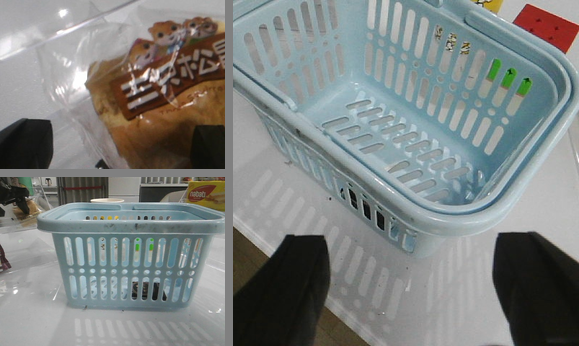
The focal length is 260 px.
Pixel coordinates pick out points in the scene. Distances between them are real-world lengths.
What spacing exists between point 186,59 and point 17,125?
0.082 m

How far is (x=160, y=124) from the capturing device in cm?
11.8

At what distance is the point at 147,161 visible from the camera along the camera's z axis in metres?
0.118

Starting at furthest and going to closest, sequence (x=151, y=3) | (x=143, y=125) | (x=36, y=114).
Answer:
(x=151, y=3) > (x=36, y=114) > (x=143, y=125)

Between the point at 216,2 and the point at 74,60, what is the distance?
0.225 metres

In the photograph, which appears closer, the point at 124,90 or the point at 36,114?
the point at 124,90

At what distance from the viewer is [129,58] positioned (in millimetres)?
130

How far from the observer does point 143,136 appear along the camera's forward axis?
118 mm

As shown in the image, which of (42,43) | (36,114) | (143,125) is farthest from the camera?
(42,43)

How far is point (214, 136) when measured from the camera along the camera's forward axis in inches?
3.91

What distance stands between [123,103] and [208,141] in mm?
42

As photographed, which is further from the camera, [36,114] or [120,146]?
[36,114]

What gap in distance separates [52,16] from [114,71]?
0.235m

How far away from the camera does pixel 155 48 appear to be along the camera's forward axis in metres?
0.132

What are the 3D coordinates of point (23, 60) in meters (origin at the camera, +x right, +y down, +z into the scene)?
(-0.101, -0.027, 0.305)

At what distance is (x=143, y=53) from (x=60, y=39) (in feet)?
0.689

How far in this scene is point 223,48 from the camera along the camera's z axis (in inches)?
5.11

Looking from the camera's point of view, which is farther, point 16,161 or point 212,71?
point 212,71

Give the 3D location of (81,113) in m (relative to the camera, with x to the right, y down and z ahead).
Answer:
(-0.032, 0.031, 0.282)

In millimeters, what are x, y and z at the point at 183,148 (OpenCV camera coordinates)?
(32, 29, 118)

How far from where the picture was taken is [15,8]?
338 mm

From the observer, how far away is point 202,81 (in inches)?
4.89
